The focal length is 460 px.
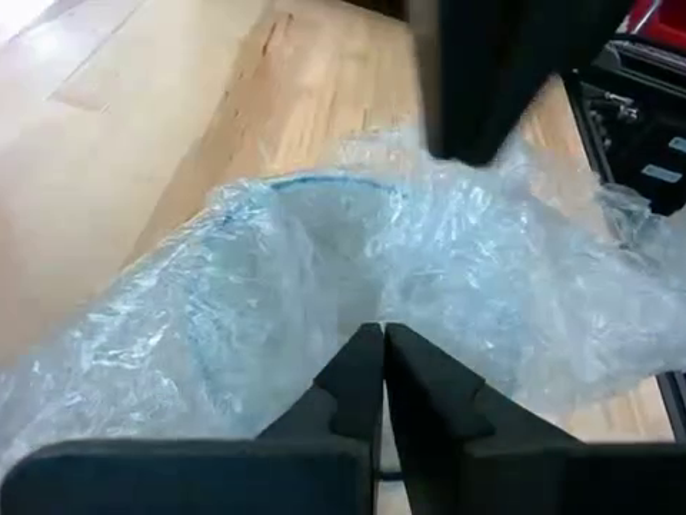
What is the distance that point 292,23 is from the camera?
1.348 feet

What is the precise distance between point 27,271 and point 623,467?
248 mm

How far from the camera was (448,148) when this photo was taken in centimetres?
9.1

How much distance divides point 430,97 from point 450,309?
14.2cm

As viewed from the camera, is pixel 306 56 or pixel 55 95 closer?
pixel 55 95

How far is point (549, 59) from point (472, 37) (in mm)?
13

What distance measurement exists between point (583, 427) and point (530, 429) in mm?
222

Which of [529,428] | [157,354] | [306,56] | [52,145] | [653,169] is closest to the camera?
[529,428]

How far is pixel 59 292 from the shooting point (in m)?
0.213

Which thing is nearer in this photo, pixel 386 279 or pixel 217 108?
pixel 386 279

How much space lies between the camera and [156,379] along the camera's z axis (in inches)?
7.74

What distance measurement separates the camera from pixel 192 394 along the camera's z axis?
0.195 m

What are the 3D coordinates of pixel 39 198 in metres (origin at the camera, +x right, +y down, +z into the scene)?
(-0.159, -0.031, 0.240)

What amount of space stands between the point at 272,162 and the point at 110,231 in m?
0.108

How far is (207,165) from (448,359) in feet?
0.781

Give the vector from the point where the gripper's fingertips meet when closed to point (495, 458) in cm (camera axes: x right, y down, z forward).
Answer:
(0.6, 0.1, -6.1)

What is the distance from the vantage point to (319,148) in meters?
0.322

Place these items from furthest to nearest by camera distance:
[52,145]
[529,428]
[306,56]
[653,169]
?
[653,169] → [306,56] → [52,145] → [529,428]

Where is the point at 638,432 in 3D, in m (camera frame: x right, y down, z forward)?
(0.162, 0.096, 0.251)

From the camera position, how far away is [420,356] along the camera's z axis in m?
0.085

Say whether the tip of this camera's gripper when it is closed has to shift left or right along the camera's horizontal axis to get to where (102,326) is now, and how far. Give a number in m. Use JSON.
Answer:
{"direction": "left", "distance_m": 0.119}

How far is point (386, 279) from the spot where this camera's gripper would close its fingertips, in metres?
0.106

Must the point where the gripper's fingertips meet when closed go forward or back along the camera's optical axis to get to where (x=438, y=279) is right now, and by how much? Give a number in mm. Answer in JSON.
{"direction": "forward", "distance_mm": 108}

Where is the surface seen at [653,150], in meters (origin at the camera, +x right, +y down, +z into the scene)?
(0.371, -0.127, 0.551)

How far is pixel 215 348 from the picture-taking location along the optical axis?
20.3cm

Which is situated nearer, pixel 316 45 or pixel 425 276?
pixel 425 276

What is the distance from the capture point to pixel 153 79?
0.319 m
